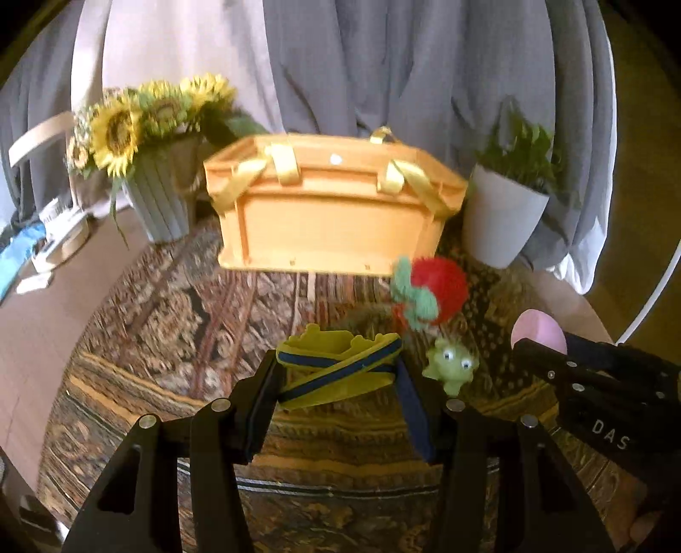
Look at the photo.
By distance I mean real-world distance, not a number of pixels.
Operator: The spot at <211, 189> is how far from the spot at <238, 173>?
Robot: 4.2 cm
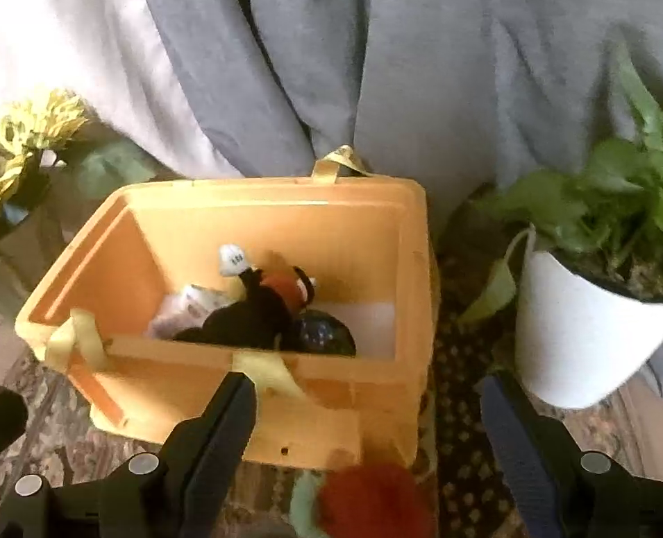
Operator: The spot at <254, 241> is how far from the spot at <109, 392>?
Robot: 18.9 cm
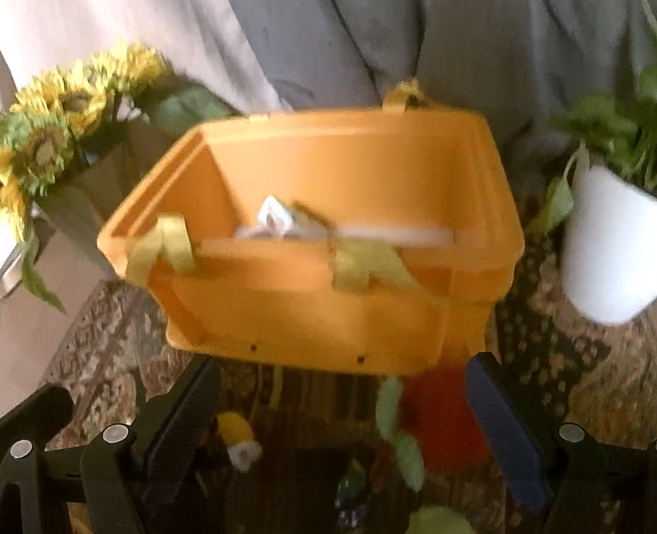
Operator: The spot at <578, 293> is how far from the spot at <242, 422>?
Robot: 32.0 cm
